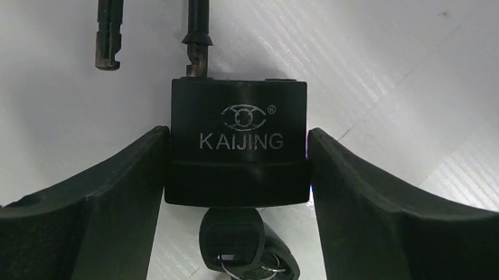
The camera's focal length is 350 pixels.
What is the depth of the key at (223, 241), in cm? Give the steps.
Real size ≈ 2.4 cm
Edges: (199, 241), (264, 241)
Size in the image = 264 - 199 = 65 px
Depth = focal length · real size / size in the image = 350 · 2.4 / 65 = 12.9 cm
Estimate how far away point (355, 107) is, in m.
0.16
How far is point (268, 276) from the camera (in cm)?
14.5
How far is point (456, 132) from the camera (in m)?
0.17
